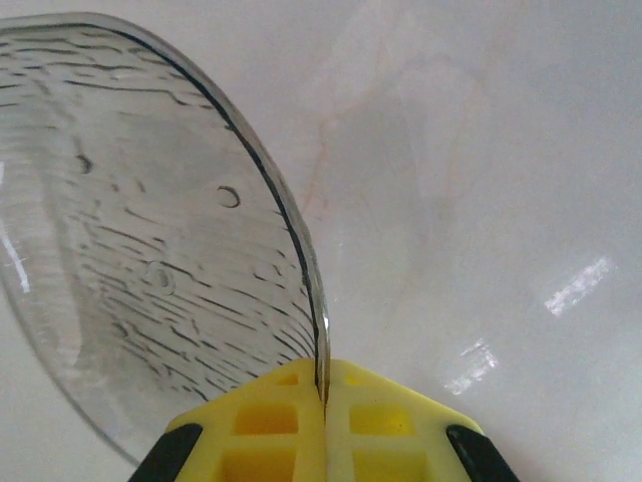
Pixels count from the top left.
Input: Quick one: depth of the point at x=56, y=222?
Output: 12.1 centimeters
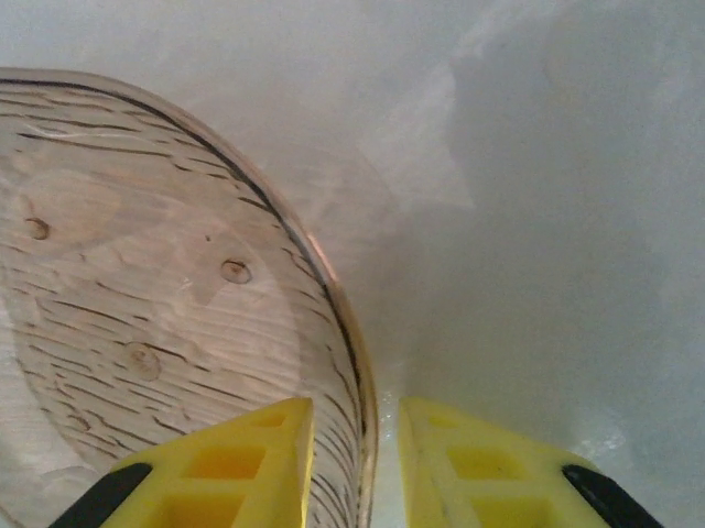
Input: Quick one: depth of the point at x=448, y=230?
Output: 7.8 centimeters
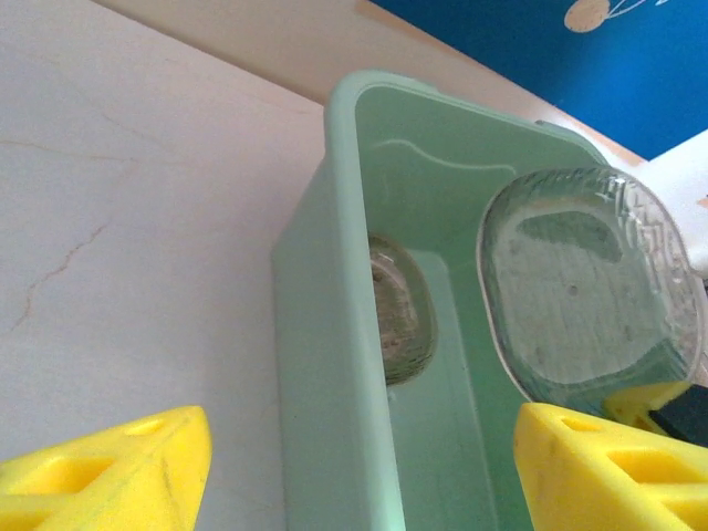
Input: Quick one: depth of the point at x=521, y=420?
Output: 9.0 centimeters
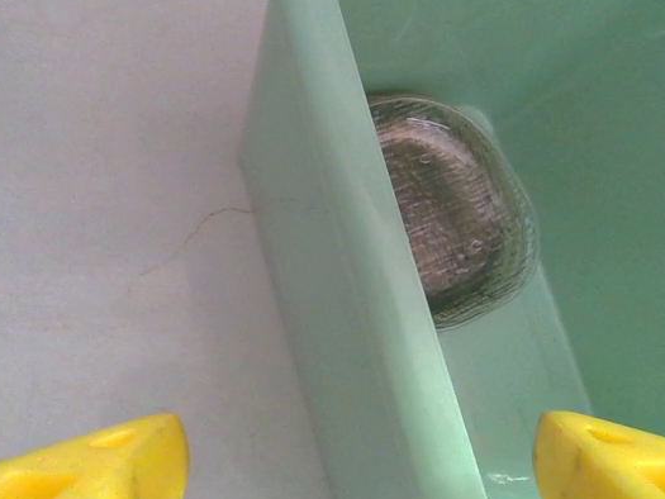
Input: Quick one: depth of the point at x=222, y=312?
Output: 28.6 centimeters
